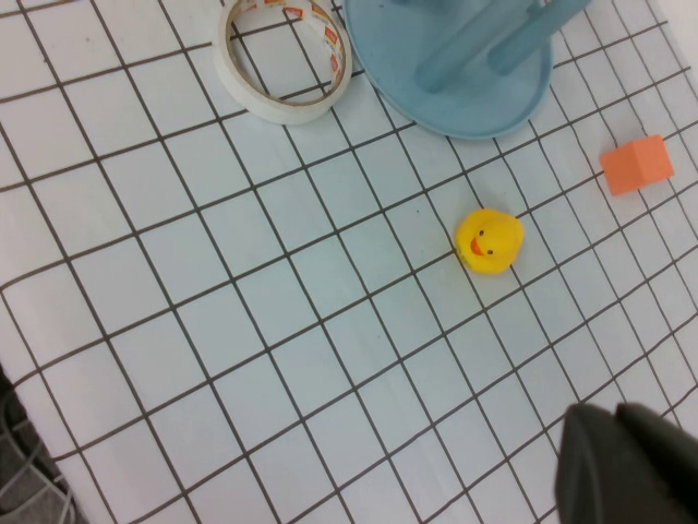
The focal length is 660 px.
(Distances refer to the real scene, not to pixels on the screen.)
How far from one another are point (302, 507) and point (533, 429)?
0.184m

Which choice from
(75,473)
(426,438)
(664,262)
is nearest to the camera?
(75,473)

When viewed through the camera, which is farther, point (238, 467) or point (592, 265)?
point (592, 265)

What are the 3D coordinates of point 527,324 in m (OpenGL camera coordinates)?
(0.140, -0.042, -0.494)

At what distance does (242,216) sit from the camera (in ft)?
1.364

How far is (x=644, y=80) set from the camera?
603 mm

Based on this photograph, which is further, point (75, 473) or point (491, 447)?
point (491, 447)

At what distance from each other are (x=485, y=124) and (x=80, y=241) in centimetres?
30.7

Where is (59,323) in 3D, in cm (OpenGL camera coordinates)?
(-15.2, -3.0, -36.1)

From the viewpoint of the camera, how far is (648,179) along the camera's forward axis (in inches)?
20.88

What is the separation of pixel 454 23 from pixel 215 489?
381mm

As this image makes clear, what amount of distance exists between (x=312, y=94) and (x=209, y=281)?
0.498ft

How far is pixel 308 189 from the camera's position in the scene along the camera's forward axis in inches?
17.26

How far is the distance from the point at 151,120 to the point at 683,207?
464 mm

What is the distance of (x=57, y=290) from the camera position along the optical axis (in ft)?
1.193

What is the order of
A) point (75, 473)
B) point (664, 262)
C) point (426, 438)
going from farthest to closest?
point (664, 262), point (426, 438), point (75, 473)

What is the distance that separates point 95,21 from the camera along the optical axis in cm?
40.1

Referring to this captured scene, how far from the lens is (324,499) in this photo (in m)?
0.404

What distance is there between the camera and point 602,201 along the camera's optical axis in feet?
1.814

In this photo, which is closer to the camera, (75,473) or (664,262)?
(75,473)

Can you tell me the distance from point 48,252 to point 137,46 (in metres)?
0.140

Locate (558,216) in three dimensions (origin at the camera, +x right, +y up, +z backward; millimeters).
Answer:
(175, 42, -529)

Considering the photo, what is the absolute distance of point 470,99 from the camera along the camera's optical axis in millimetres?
508
